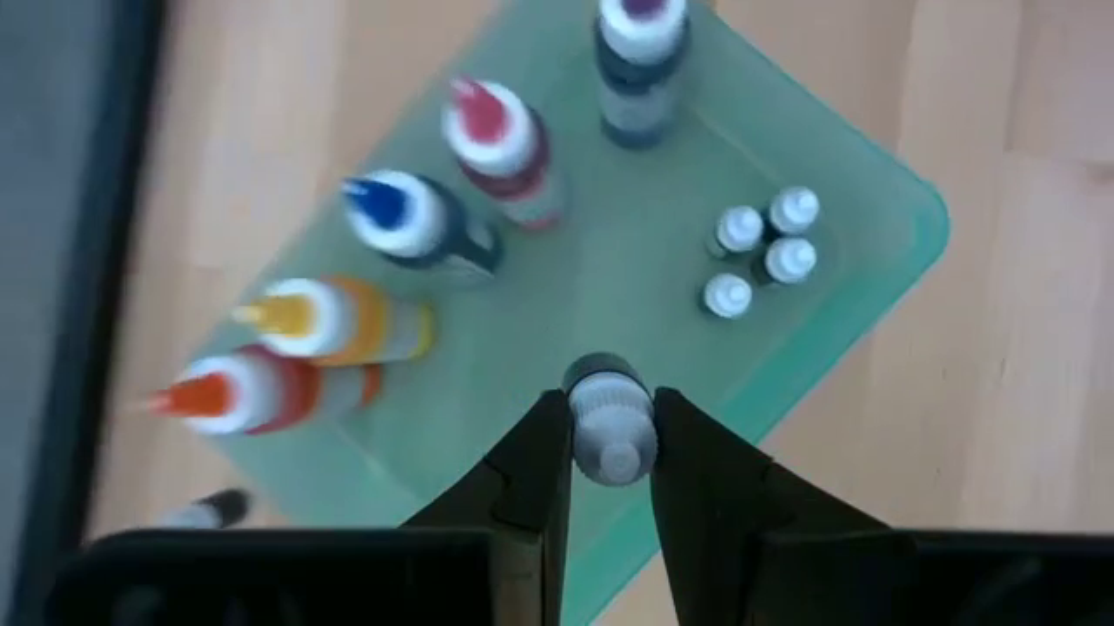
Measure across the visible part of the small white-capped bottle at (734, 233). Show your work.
True size ≈ 1.8 cm
Edges: (729, 210), (739, 252)
Size in pixels = √((739 - 729)² + (252 - 210)²) = 43 px
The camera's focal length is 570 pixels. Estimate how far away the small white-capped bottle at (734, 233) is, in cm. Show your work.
Distance = focal length × true size / size in pixels = 570 × 1.8 / 43 = 23.9 cm
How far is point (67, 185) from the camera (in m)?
0.297
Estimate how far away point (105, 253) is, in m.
0.289
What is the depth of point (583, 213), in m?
0.277
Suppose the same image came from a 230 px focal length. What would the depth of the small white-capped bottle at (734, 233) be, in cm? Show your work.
Distance = focal length × true size / size in pixels = 230 × 1.8 / 43 = 9.6 cm
